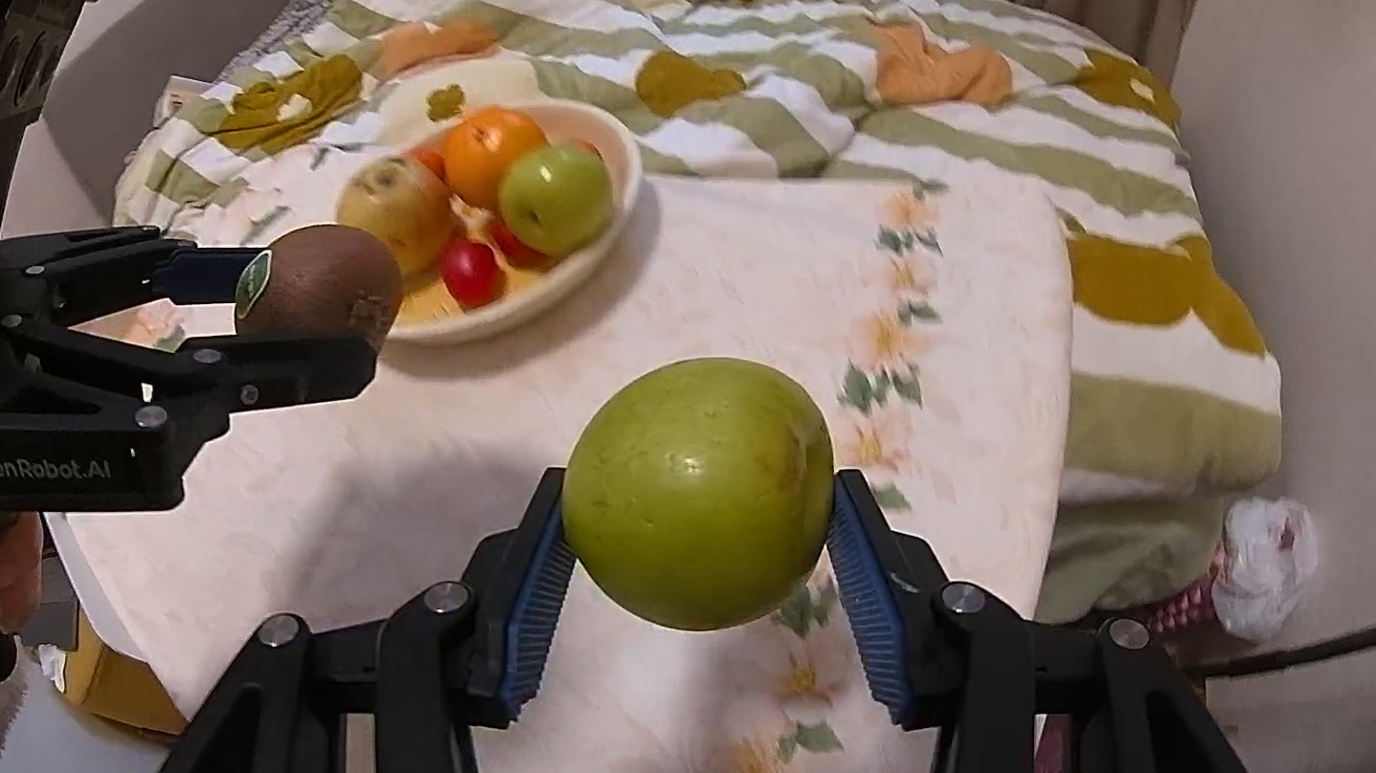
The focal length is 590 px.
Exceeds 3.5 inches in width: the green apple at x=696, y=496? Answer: no
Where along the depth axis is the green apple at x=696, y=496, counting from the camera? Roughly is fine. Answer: It's about 3 inches away.
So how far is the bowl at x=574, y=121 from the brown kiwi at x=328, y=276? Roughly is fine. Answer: The distance is about 10 inches.
